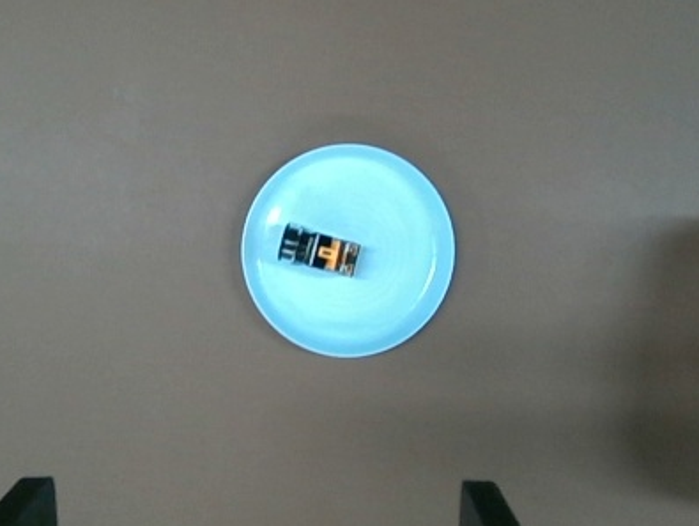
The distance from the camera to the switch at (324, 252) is 58.3 cm.
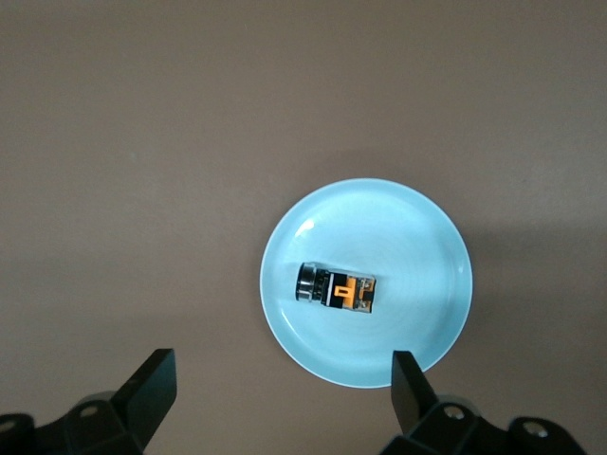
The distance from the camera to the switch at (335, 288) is 31.0 cm.
